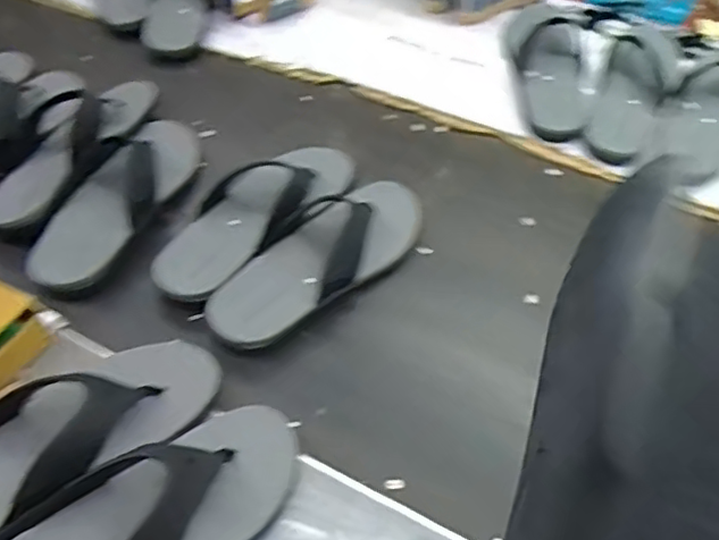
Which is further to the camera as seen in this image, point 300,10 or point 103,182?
point 300,10

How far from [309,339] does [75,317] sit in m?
0.242

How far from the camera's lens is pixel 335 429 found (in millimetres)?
624

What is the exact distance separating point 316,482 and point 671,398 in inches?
14.52

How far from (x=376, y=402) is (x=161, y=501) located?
0.237 m

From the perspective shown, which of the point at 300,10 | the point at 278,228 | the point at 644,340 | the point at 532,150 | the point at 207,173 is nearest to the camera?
the point at 644,340

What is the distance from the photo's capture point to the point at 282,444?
1.870ft

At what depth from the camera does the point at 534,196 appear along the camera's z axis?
83.8 cm

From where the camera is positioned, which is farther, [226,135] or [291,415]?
[226,135]

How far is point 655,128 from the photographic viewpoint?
933 millimetres

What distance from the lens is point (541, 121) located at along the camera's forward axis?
3.041 ft

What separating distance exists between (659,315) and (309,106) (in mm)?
737

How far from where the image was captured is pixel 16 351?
600 mm

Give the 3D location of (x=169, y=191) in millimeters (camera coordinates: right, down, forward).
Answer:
(-227, -95, 796)

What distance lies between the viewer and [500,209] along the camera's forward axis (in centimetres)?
82.7

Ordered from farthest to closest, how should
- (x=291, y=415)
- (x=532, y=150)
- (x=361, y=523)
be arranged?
(x=532, y=150) → (x=291, y=415) → (x=361, y=523)

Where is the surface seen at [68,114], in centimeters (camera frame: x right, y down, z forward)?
(-36.8, -19.8, 83.9)

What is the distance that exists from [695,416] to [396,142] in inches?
27.78

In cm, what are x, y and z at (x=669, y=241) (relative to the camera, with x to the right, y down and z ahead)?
(13.0, -1.2, 27.6)

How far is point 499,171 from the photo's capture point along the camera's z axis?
0.865 meters

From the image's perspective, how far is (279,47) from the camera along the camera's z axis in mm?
1121

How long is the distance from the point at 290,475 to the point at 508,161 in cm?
51.8
